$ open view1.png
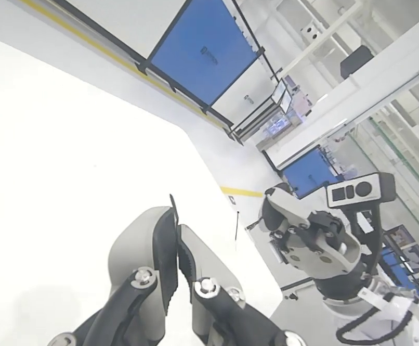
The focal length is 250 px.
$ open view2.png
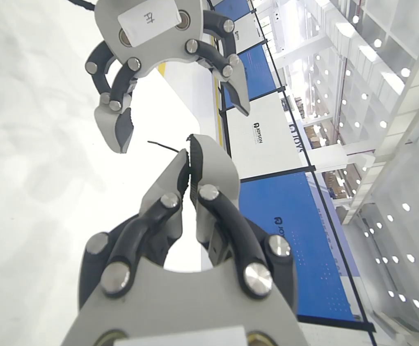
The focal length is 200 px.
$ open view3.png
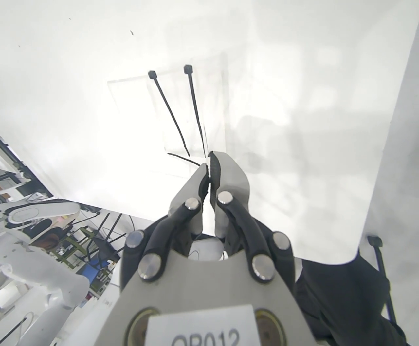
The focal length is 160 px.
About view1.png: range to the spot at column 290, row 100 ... 368 cm.
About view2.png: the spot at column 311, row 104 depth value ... 571 cm.
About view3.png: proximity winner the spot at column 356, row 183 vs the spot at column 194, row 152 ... The spot at column 356, row 183.
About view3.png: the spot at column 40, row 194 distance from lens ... 224 cm.
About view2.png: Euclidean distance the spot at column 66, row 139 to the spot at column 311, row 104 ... 671 cm.
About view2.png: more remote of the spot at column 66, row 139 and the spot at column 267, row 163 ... The spot at column 267, row 163.
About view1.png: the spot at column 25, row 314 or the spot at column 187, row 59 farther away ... The spot at column 187, row 59.
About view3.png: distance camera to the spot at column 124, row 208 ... 37 cm.
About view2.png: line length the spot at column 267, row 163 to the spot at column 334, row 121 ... 444 cm.
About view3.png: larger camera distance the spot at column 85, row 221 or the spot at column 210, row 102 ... The spot at column 85, row 221.
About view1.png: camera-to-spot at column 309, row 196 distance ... 109 cm.
